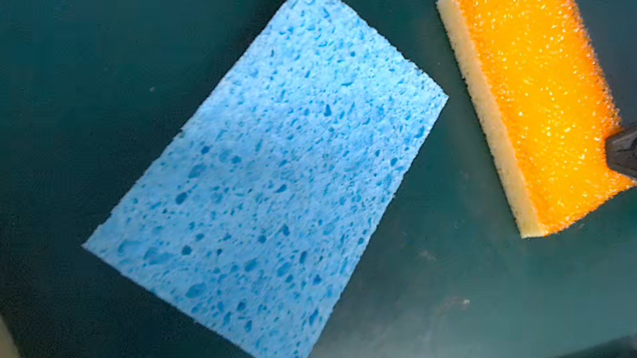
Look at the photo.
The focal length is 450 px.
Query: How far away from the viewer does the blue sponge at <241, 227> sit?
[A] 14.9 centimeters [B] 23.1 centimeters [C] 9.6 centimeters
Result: A
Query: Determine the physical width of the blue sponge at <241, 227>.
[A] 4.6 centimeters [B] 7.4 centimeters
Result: B
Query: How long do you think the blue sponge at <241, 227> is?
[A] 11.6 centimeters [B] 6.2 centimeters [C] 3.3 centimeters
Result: A
